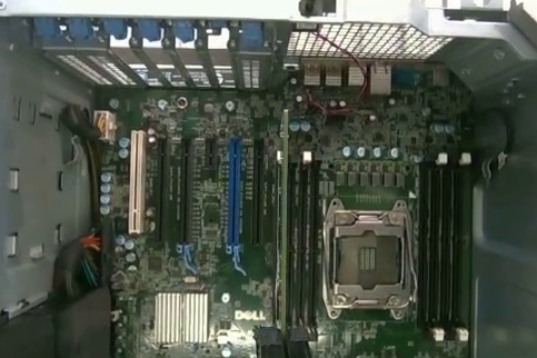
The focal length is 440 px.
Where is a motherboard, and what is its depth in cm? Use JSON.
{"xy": [304, 204], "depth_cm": 37.7}
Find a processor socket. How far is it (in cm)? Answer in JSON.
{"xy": [368, 261], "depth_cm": 37.6}
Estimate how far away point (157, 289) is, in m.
0.375
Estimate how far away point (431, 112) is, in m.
0.383
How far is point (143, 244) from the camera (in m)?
0.376
